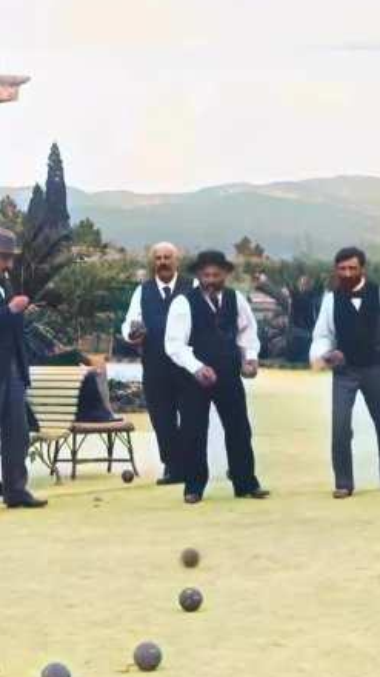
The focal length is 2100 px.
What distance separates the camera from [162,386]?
562 inches

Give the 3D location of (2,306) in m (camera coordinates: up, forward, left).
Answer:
(0.19, 12.68, 1.13)

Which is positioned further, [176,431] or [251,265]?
[251,265]

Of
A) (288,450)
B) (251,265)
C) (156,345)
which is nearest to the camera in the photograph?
(156,345)

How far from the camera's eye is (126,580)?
379 inches

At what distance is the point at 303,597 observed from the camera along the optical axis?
9017mm

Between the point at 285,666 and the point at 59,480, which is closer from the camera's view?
the point at 285,666

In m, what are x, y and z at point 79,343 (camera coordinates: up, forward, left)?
(-0.07, 27.91, 1.47)

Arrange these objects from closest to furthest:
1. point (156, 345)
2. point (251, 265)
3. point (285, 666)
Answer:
point (285, 666)
point (156, 345)
point (251, 265)

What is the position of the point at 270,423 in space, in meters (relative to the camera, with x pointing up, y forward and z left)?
(-0.81, 19.93, -0.76)

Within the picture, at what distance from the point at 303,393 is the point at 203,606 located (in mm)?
16409

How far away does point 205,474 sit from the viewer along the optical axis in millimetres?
13095

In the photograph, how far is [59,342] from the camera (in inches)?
967

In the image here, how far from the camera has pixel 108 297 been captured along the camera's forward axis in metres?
26.8

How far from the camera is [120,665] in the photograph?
7.48 meters

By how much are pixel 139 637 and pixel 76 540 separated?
309 centimetres

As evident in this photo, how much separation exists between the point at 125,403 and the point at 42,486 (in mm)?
7759

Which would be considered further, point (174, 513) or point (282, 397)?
point (282, 397)

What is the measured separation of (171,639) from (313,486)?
19.9ft

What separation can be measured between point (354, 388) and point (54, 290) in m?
11.1

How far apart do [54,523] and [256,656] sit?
14.7 feet

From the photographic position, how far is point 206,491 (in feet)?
45.6

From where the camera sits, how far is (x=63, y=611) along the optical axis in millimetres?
8733
